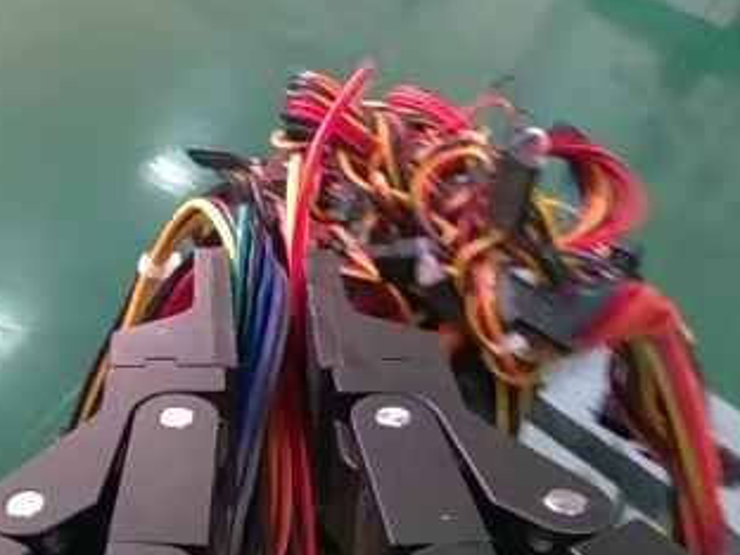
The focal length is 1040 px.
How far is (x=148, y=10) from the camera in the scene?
2.532m

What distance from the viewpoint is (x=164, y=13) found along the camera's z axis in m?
2.546

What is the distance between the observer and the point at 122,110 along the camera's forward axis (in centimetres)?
215.8

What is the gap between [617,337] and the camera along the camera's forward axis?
28.1cm

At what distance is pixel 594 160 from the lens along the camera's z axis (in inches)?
16.29

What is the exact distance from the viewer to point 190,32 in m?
2.523

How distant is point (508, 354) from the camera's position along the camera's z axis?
270mm

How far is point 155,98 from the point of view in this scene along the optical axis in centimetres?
225.1
